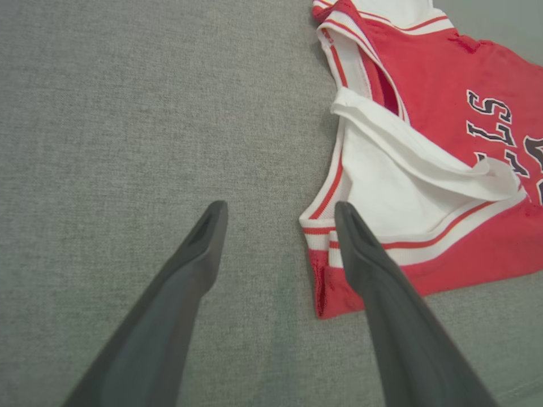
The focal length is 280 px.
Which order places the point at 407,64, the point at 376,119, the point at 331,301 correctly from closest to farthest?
the point at 331,301 < the point at 376,119 < the point at 407,64

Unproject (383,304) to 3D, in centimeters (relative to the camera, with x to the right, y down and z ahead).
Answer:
(2.8, 2.5, 6.9)

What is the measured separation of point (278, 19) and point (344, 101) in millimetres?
102

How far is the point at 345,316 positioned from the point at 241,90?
147 mm

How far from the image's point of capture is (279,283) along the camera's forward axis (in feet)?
0.473

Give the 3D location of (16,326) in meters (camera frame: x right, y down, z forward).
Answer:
(-0.103, 0.050, 0.108)

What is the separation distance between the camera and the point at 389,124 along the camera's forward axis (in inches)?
6.40

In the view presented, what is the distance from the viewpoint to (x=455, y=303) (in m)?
0.174

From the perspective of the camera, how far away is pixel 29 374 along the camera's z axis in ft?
0.347

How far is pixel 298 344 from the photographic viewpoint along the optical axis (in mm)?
140

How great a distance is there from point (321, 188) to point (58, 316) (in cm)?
14.2

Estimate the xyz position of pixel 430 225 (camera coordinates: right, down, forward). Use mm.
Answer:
(95, 13, 163)

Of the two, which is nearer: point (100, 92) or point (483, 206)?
point (100, 92)

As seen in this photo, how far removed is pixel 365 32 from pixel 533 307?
0.238 metres

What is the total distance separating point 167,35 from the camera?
17.1 cm

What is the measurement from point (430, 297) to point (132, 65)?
227 millimetres

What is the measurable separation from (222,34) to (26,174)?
144 millimetres

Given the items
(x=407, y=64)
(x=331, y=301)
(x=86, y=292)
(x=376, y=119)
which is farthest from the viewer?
(x=407, y=64)

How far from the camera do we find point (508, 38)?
369 millimetres

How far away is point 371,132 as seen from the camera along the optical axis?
0.537ft

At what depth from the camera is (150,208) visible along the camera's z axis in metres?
0.135

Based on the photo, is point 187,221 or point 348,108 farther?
point 348,108

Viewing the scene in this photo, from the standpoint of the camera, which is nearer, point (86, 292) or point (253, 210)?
point (86, 292)
